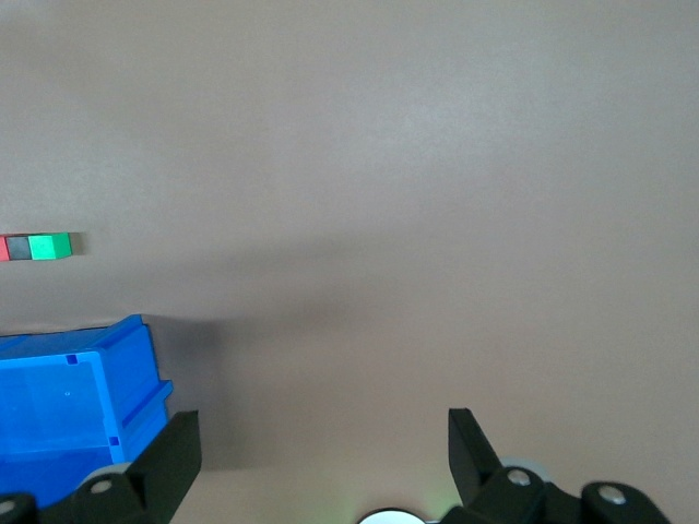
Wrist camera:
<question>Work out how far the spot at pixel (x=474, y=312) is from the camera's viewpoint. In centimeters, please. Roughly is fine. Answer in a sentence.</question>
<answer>From the lens, the spot at pixel (x=474, y=312) is about 63cm away.</answer>
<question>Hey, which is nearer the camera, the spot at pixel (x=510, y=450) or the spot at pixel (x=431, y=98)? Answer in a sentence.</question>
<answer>In the comparison between the spot at pixel (x=510, y=450) and the spot at pixel (x=431, y=98), the closer to the camera is the spot at pixel (x=431, y=98).</answer>
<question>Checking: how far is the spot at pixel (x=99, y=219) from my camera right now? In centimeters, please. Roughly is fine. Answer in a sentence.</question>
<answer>Looking through the camera, the spot at pixel (x=99, y=219) is about 63cm away.</answer>
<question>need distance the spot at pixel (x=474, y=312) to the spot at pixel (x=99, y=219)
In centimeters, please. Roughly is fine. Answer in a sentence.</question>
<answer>Between the spot at pixel (x=474, y=312) and the spot at pixel (x=99, y=219), the distance is 58cm.</answer>
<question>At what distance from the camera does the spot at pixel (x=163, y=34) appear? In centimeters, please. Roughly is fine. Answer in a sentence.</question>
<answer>Relative to the camera, the spot at pixel (x=163, y=34) sits at a depth of 57cm.</answer>
